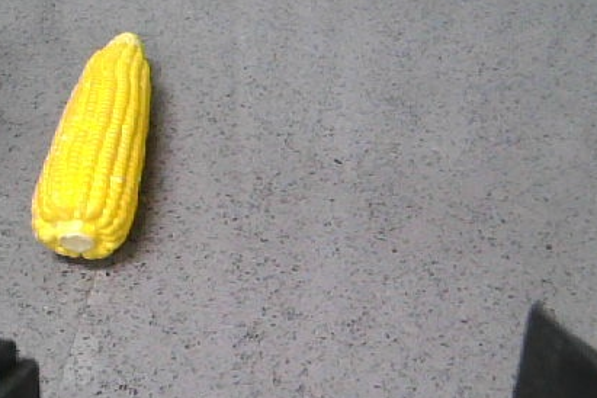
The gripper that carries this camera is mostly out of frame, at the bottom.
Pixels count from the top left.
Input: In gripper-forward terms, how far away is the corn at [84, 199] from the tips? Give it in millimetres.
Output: Close to 225 millimetres.
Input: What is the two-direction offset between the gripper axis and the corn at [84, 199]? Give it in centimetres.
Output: The alignment correction needed for the corn at [84, 199] in the tool frame is 9 centimetres to the left and 6 centimetres down.
